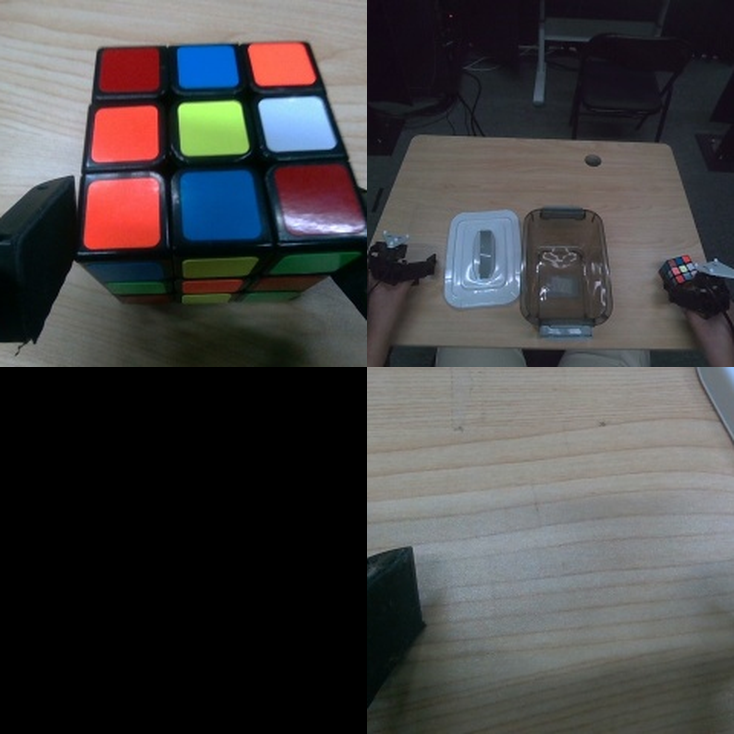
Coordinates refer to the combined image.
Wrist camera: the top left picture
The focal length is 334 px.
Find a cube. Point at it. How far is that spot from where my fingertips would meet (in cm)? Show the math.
Where the fingertips would meet: pixel (187, 202), depth ≈ 11.2 cm
Cube: pixel (213, 122), depth ≈ 6.7 cm
Forward = object depth - fingertip depth = 6.7 - 11.2 = -4.5 cm
Right of the fingertips ≈ 0.2 cm
Down from the fingertips ≈ -1.9 cm
Distance = √(forward² + right² + down²) = √((-4.5)² + 0.2² + (-1.9)²) = 4.9 cm
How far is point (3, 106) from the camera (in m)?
0.16
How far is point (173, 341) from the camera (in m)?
0.10
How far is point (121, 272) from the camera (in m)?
0.06
